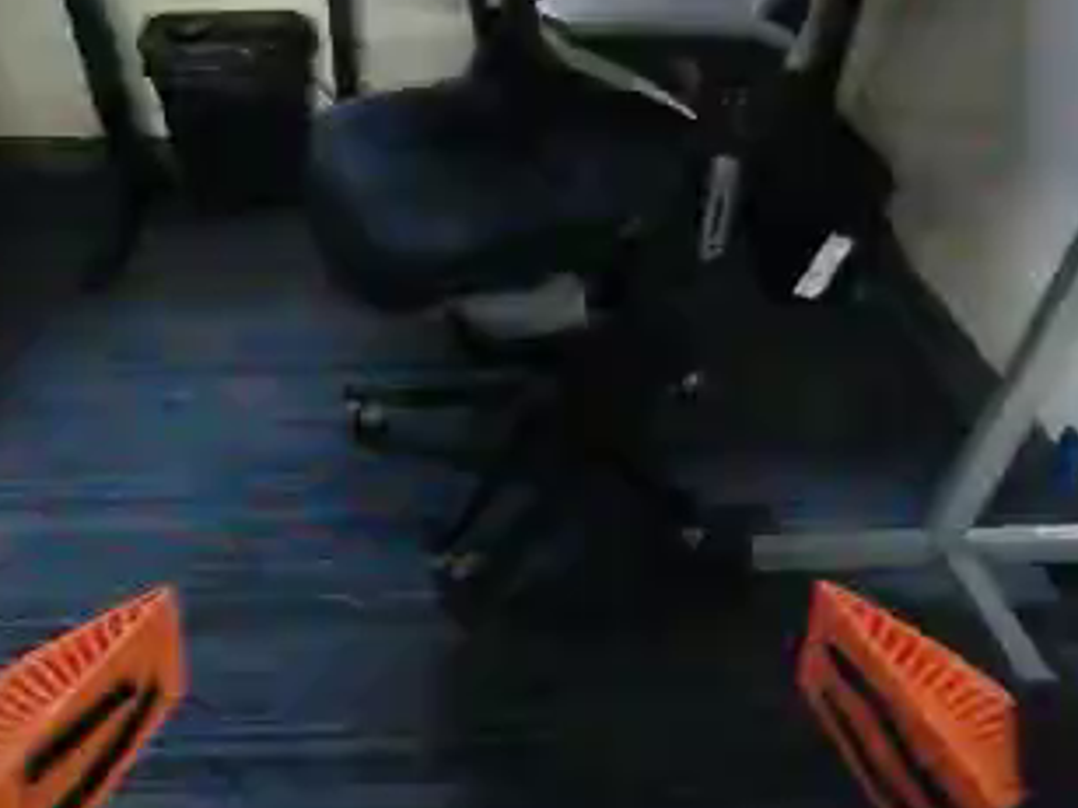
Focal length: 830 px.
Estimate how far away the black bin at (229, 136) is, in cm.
181.2
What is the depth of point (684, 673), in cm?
108.4
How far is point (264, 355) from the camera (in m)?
1.59
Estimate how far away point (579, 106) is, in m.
1.11
